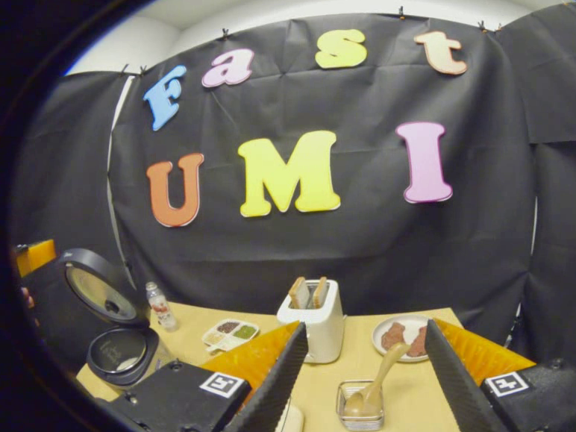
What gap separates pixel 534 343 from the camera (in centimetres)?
38.6

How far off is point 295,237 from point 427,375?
2.009ft

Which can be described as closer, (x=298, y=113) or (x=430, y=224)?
(x=430, y=224)

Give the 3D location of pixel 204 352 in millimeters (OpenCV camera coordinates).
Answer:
(-277, 421, 554)

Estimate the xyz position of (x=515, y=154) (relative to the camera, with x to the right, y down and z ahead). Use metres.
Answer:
(0.781, -0.287, 0.533)

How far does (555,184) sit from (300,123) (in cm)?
94.5

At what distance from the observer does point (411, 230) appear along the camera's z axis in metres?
0.687

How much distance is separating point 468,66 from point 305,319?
1161 mm

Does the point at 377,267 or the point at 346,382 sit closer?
the point at 346,382

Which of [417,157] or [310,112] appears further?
[310,112]

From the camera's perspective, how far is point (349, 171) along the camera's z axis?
75.4 cm

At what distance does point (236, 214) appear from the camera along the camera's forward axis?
863 millimetres

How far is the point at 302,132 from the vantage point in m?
0.800

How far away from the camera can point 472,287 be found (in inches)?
24.63

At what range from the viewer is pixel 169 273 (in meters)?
0.942

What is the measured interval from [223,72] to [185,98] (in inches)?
8.13

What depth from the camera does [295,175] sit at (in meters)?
0.809
